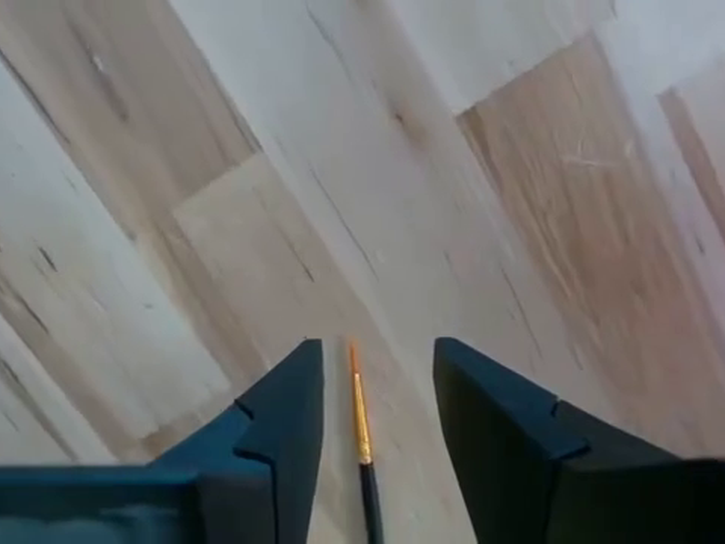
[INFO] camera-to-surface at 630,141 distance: 125mm.
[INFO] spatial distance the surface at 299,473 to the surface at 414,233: 73mm.
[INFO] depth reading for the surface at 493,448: 75mm.
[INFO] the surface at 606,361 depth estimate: 139mm.
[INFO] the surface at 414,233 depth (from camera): 129mm.
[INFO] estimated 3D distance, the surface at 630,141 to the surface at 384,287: 72mm.
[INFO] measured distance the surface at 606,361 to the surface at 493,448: 80mm.
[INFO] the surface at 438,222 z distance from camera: 128mm.
